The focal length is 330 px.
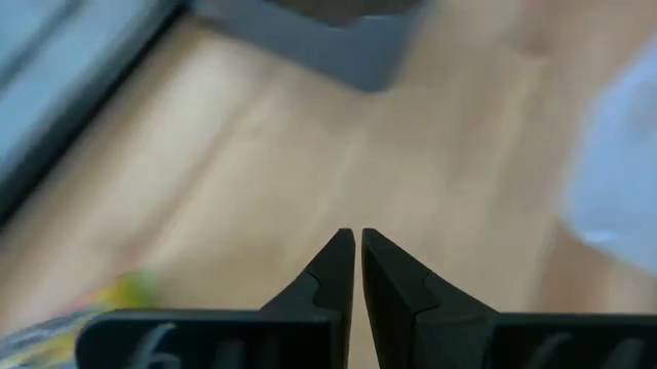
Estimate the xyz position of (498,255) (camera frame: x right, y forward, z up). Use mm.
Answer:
(106, 208, -43)

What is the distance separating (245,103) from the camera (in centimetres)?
24.8

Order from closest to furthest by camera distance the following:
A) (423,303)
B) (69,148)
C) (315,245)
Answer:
(423,303) → (315,245) → (69,148)

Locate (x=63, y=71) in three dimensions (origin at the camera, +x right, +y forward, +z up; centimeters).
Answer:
(-20.5, 25.3, 8.9)

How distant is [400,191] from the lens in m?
0.223

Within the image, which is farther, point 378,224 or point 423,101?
point 423,101

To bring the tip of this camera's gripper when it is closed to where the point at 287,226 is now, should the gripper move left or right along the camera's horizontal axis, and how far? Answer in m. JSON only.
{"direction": "left", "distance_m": 0.038}

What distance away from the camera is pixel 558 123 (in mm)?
235

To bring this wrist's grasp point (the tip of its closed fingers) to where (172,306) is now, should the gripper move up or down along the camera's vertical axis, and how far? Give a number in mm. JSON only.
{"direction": "down", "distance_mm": 55}

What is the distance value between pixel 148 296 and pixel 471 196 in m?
0.218

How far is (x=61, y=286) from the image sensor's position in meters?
0.210

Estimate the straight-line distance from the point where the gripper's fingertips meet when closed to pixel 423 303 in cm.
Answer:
4.9

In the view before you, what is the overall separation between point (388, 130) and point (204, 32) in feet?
0.562

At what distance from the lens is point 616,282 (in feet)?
0.659

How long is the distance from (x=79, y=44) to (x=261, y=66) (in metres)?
0.149

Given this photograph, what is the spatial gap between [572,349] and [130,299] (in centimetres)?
21.6

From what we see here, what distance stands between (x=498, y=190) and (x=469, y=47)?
4.62 inches

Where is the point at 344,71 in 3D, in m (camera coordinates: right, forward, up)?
(0.011, 0.254, 0.089)

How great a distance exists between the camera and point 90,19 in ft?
0.900

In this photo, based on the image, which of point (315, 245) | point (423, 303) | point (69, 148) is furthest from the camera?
point (69, 148)

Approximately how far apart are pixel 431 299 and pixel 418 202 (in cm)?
16.3

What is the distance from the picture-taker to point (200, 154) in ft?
0.775

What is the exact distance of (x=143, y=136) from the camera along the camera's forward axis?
0.794 feet

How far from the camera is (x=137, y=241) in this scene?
8.58 inches

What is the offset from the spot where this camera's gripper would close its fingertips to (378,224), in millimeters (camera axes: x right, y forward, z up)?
(21, 107, -5)

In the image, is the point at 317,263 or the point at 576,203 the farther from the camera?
the point at 576,203
